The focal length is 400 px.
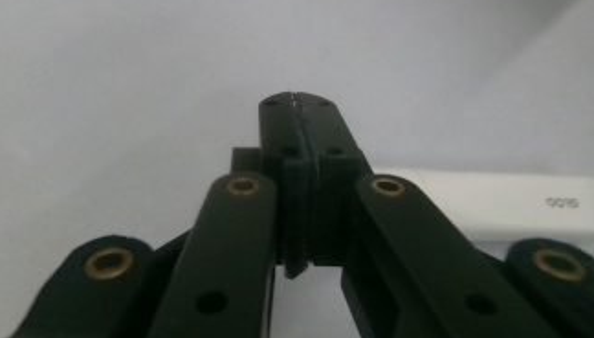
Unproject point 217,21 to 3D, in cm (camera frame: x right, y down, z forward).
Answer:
(-3.2, -5.8, 15.5)

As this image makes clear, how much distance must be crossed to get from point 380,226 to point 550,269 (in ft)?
0.084

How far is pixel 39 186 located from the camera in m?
0.124

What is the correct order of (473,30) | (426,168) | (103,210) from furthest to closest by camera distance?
(473,30) > (426,168) > (103,210)

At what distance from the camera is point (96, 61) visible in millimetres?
141

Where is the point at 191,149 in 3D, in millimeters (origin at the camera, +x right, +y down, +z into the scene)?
(-37, -7, 136)

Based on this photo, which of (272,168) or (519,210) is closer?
(272,168)

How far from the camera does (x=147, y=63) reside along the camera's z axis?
144 millimetres

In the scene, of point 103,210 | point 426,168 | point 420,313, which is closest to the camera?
point 420,313

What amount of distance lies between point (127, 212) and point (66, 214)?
0.019 m

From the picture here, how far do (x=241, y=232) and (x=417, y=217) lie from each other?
3.1cm

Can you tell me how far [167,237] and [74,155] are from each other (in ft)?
0.142

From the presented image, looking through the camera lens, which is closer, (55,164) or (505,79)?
(55,164)

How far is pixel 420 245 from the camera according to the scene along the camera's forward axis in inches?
2.53

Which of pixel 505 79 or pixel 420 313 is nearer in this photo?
pixel 420 313

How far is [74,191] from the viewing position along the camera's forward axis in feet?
0.410

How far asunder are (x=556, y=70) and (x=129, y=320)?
0.186m

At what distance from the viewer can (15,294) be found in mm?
113

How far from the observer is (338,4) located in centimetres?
16.6

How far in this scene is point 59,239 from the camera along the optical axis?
120 millimetres

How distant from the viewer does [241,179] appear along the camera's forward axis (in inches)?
3.10

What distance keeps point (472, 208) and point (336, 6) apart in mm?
97

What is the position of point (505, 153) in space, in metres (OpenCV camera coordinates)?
(0.077, -0.006, 0.155)
